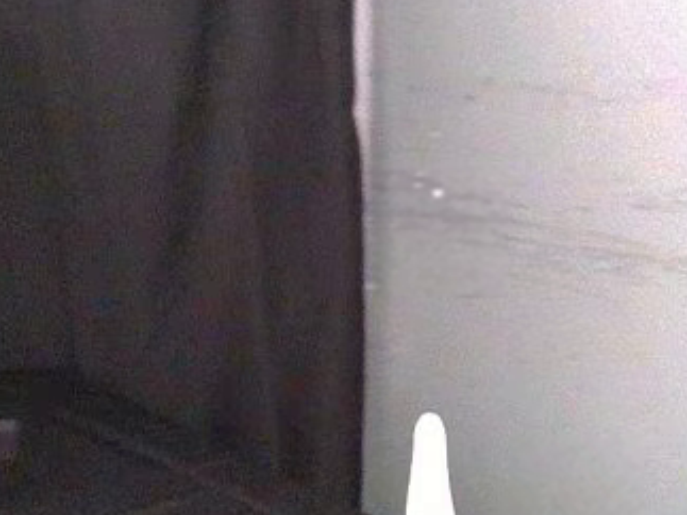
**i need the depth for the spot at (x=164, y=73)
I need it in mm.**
The camera is 837 mm from the spot at (x=164, y=73).

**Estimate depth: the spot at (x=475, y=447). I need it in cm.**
Close to 87.5 cm.

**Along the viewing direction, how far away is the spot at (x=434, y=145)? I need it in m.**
I'd estimate 0.863 m.

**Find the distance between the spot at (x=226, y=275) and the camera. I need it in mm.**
Roughly 903 mm.

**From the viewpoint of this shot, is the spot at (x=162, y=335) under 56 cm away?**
no

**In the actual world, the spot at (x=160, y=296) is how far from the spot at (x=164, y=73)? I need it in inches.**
Somewhere around 9.0 in.

